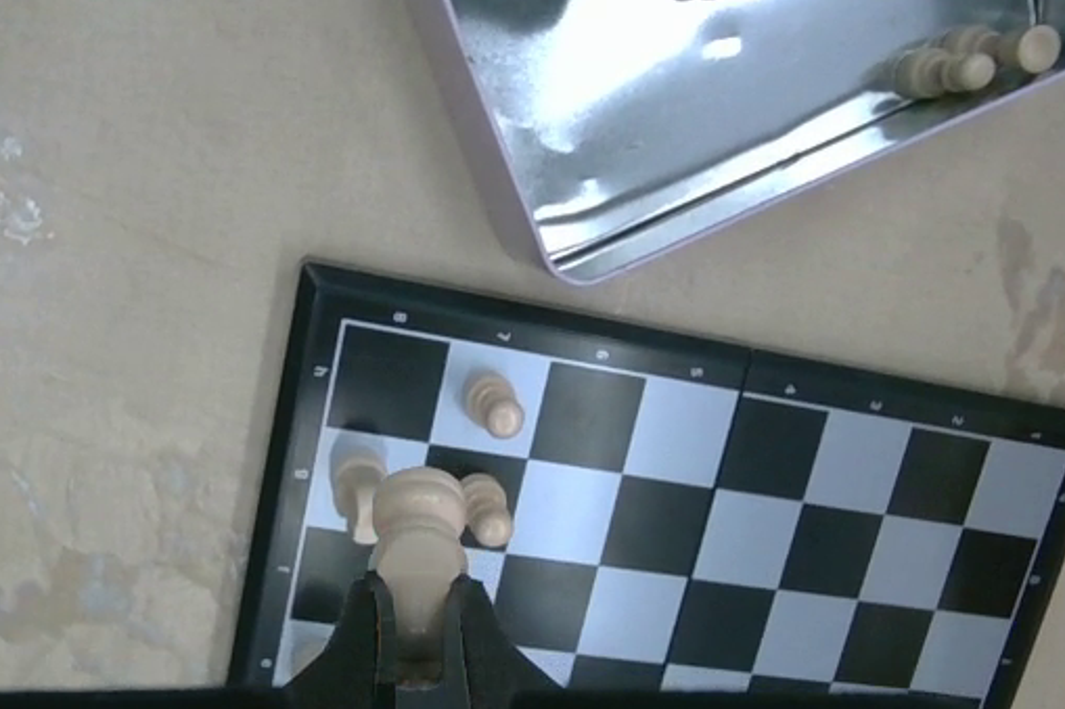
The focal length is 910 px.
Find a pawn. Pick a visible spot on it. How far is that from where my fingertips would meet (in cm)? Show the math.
Where the fingertips would meet: at (424, 589), depth ≈ 14.6 cm
Pawn: at (499, 525), depth ≈ 26.5 cm
Ahead = object depth - fingertip depth = 26.5 - 14.6 = 11.9 cm
Right of the fingertips ≈ 2.0 cm
Down from the fingertips ≈ 1.1 cm
Total distance = √(ahead² + right² + down²) = √(11.9² + 2.0² + 1.1²) = 12.1 cm
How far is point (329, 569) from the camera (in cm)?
28.0
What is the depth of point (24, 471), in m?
0.277
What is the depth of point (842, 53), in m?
0.284
